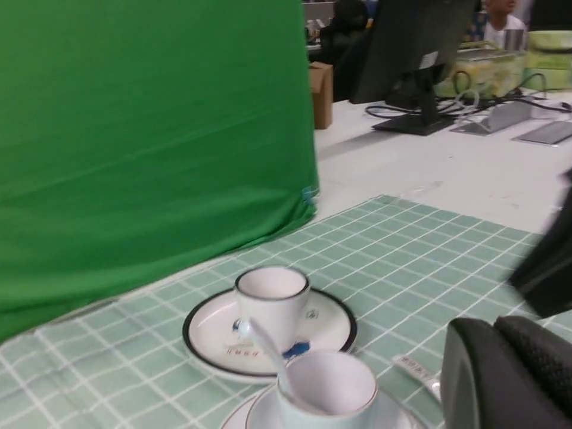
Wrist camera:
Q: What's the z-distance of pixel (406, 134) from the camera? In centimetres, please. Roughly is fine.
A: Depth: 150 centimetres.
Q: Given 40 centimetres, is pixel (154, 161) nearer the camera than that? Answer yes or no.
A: No
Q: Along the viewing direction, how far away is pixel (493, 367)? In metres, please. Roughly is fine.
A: It's about 0.09 metres away.
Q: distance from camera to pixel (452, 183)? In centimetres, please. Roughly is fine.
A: It's roughly 110 centimetres from the lens.
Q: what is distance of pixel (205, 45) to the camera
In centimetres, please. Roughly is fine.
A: The depth is 72 centimetres.
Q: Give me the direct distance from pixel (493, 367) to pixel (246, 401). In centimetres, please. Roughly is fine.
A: I'd say 41 centimetres.
